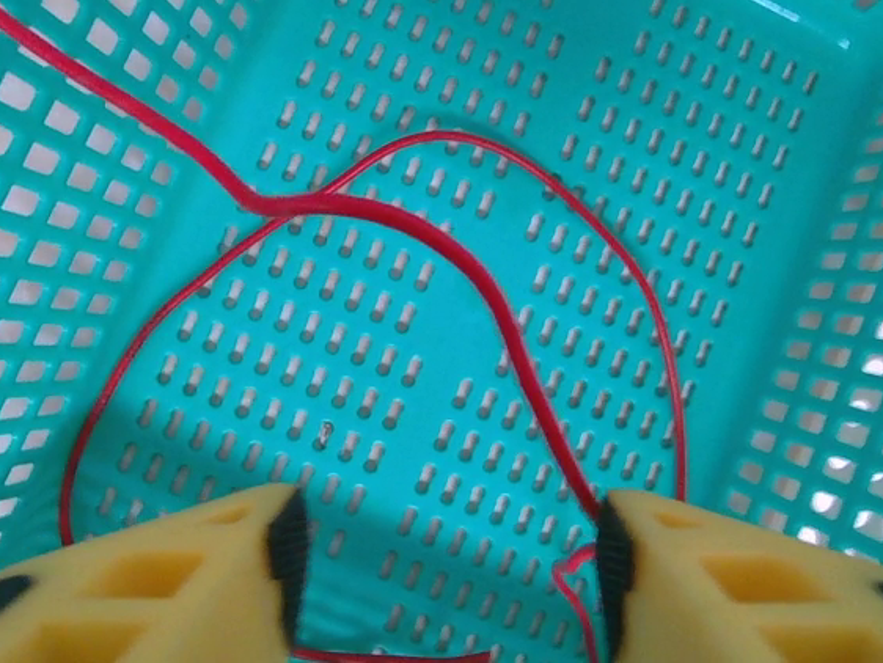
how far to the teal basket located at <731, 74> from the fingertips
193mm
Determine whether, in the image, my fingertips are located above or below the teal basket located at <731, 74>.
below
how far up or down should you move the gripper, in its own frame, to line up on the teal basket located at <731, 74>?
46mm up
